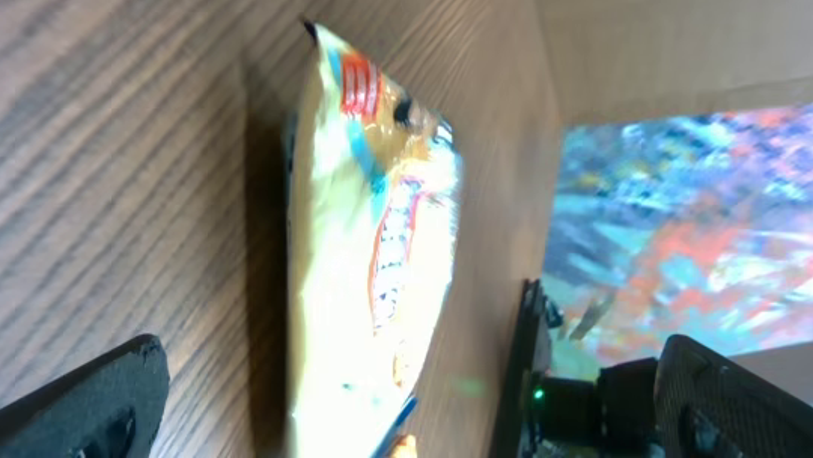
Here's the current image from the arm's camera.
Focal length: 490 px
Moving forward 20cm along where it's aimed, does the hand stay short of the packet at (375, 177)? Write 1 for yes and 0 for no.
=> 0
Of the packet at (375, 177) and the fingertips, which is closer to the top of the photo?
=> the packet at (375, 177)
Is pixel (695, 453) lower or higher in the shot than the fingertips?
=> lower
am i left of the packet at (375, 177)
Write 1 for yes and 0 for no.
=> 0
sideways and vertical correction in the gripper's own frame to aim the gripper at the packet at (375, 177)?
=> 1.2cm to the left, 2.6cm down
